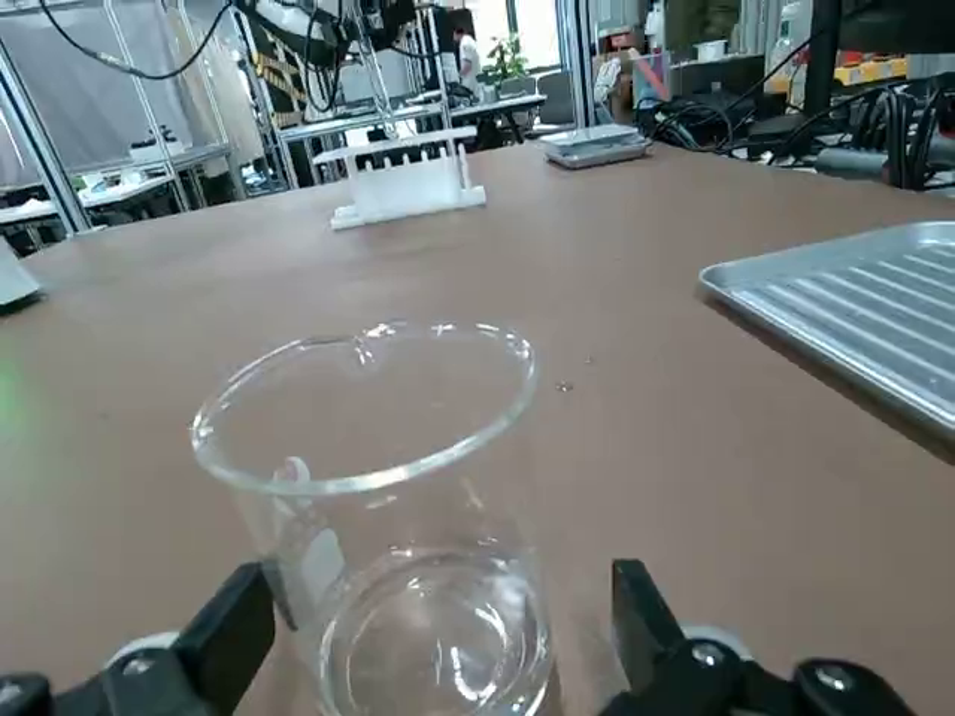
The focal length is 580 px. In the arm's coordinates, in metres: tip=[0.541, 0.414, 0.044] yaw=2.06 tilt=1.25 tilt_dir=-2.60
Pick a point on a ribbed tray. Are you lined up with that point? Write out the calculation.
Ribbed tray: at (867, 299)
Spot straight below the gripper: (469, 652)
Offset right in the image ≈ 0.239 m
Offset up in the image ≈ 0.209 m
Image right, in the arm's axes = (cos(yaw), sin(yaw)) = (cos(2.06), sin(2.06)) = (-0.470, 0.883)
Image up, in the arm's axes = (-sin(yaw), cos(yaw)) = (-0.883, -0.470)
Move = offset right × image right + offset up × image up = 0.239 × (-0.470, 0.883) + 0.209 × (-0.883, -0.470) = (-0.297, 0.113) m
Goal = tip + move = (0.541, 0.414) + (-0.297, 0.113) = (0.244, 0.527) m
Length of the move = √((-0.297)² + 0.113²) = 0.318 m
Lined up (within 0.02 m)? 0.318 ≥ 0.02, so no
